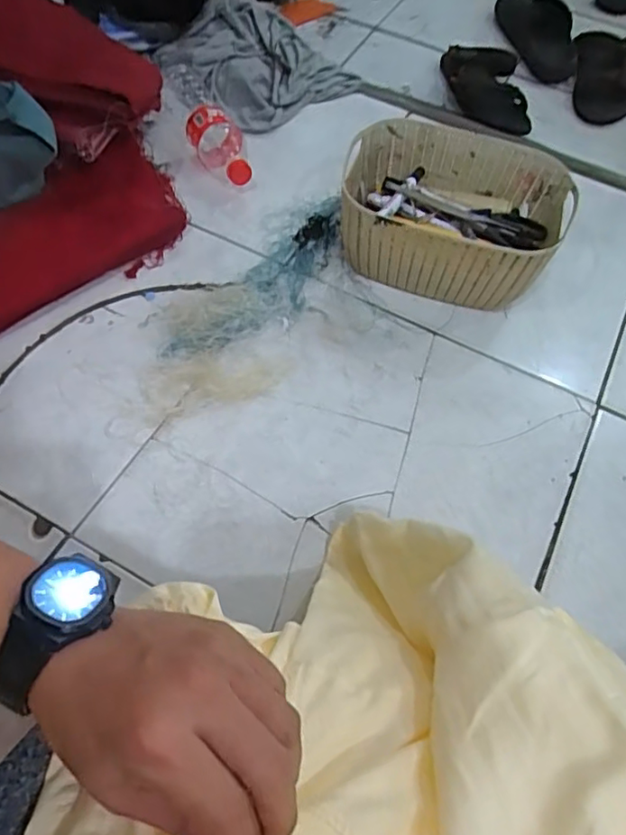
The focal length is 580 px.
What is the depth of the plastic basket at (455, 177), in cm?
69.7
